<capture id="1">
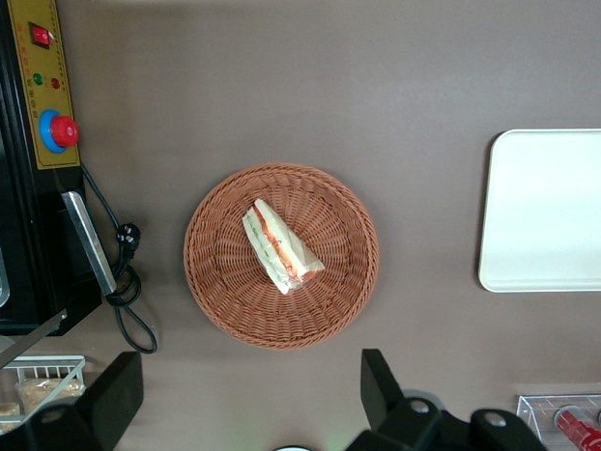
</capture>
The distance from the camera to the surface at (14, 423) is 621 millimeters.
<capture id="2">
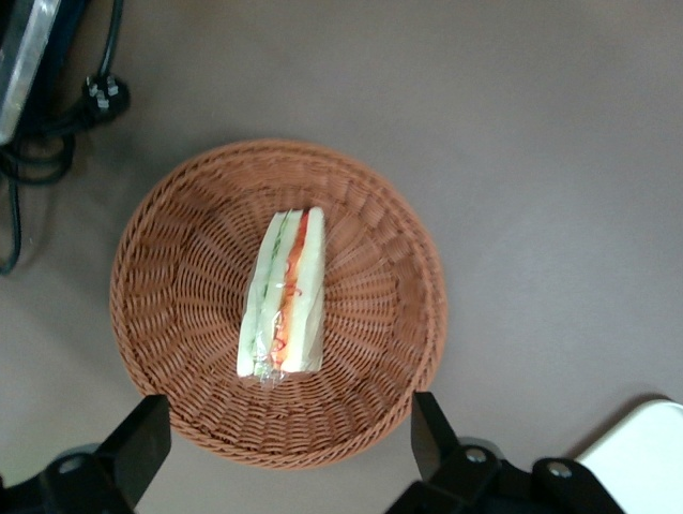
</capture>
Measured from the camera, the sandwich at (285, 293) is 312 millimeters away.
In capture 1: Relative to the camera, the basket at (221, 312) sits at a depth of 595 millimeters.
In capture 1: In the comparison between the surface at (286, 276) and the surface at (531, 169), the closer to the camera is the surface at (286, 276).
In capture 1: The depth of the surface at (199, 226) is 555 millimeters.
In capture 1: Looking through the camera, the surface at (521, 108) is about 574 millimeters away.
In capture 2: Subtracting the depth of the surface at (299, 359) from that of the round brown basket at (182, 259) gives 111 millimeters.
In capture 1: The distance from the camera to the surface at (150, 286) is 630 millimeters.
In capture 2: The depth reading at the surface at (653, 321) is 398 millimeters.
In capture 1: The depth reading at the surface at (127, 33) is 548 millimeters.
